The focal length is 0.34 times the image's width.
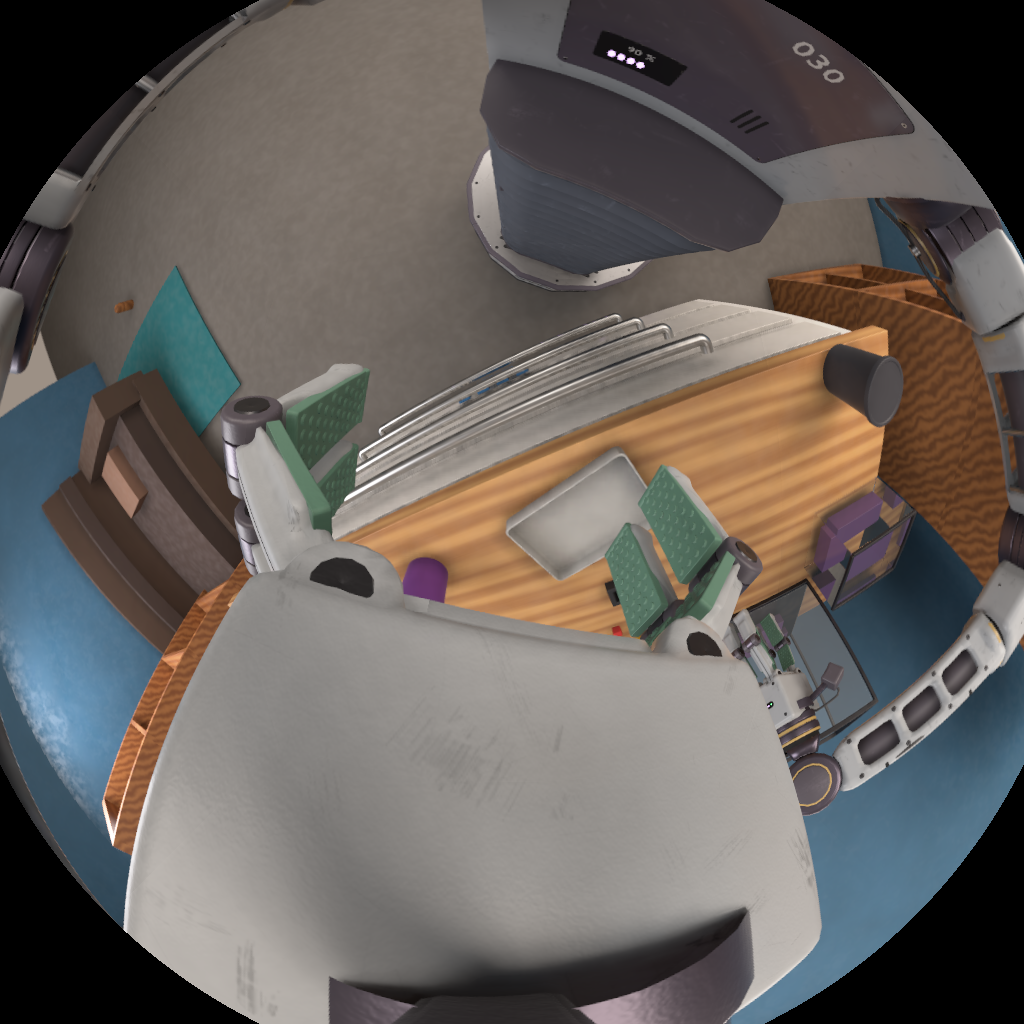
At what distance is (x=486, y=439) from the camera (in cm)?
66.5

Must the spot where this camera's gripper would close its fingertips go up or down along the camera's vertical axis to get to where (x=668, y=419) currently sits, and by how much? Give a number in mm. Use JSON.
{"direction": "up", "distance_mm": 109}

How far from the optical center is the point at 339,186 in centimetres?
74.1

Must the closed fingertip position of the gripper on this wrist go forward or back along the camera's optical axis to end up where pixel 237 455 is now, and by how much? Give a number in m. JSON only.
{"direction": "back", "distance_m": 0.072}

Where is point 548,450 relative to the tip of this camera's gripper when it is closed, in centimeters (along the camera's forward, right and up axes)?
(33.1, 5.2, 6.9)

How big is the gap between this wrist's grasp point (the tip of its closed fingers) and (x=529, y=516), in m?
0.377

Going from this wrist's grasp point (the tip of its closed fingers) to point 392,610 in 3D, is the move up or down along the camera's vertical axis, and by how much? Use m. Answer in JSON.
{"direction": "down", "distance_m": 0.026}

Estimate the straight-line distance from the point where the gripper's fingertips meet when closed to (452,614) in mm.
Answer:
89

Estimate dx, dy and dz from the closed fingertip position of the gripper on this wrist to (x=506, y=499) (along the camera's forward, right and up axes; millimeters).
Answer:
(361, -5, 3)

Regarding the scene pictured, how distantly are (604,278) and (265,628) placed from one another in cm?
107.3

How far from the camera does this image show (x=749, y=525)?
20.52 inches

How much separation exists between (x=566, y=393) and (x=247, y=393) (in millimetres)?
1526

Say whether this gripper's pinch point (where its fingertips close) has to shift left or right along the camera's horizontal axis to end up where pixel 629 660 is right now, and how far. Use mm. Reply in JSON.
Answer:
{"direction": "right", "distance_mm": 18}

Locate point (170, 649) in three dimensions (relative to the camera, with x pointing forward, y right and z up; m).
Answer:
(1.075, -1.821, -0.733)

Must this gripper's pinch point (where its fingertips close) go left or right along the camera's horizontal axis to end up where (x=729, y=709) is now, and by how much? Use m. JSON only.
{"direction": "right", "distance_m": 0.034}

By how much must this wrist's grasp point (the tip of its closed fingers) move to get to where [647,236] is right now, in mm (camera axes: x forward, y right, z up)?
(157, 159, 303)

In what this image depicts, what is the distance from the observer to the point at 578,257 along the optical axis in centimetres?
55.9

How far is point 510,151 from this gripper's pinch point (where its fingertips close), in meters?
0.303

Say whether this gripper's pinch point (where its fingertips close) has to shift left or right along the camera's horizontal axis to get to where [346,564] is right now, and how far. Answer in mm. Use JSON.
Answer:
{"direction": "left", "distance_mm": 18}

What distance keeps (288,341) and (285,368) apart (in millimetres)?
121
